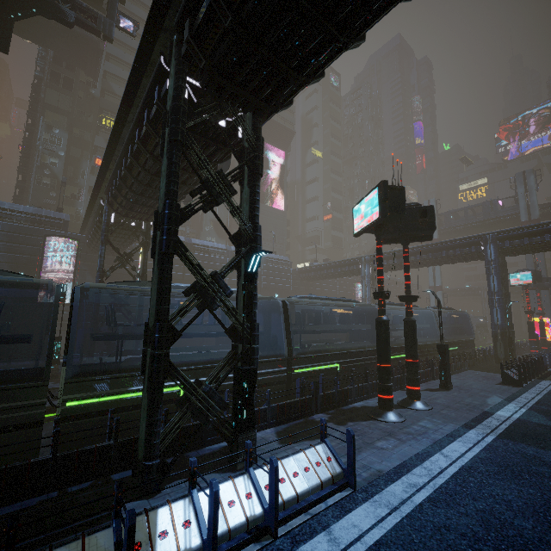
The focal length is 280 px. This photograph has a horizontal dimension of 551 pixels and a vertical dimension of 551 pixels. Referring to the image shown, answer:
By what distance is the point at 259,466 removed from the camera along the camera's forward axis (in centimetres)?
541

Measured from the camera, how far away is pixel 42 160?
3581cm

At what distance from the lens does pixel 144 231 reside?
19.5 meters

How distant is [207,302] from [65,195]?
42.9 metres

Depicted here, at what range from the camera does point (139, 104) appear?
1090cm

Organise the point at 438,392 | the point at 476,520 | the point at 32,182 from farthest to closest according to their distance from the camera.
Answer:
the point at 32,182
the point at 438,392
the point at 476,520

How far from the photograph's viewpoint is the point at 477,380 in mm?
18234

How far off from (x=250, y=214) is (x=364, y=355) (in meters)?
11.5

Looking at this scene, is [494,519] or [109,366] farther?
[109,366]

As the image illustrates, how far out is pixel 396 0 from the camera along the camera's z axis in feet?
18.5

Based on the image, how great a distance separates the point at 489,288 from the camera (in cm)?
2597

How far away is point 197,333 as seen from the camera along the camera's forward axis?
10.6 m

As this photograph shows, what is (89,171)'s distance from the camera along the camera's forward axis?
40.2 m

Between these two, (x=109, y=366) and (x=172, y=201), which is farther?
(x=109, y=366)

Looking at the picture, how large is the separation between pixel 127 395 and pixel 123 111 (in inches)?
429

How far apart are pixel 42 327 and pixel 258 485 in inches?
1156

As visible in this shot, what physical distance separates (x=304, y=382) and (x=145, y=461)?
7.00 metres

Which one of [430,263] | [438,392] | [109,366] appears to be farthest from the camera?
[430,263]

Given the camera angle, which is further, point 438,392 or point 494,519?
point 438,392

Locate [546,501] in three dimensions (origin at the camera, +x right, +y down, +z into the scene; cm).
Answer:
(592, 494, 602)

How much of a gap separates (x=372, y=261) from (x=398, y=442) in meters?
29.5

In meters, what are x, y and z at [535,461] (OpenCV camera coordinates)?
(7.30, 5.22, 7.72)

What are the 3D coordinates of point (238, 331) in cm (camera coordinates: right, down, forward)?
(-112, 170, 845)
